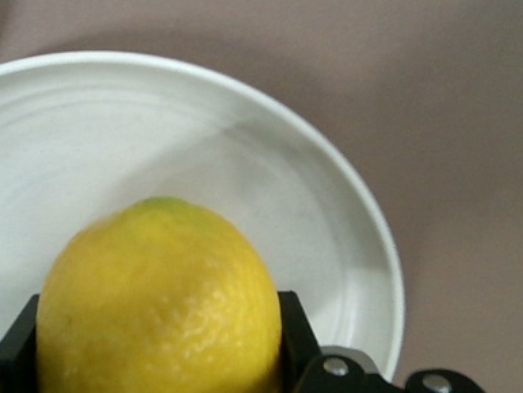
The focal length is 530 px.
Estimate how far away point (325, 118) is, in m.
0.165
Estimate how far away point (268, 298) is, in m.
0.129
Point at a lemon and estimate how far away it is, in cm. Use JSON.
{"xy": [159, 313], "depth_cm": 11.3}
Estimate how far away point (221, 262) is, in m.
0.125
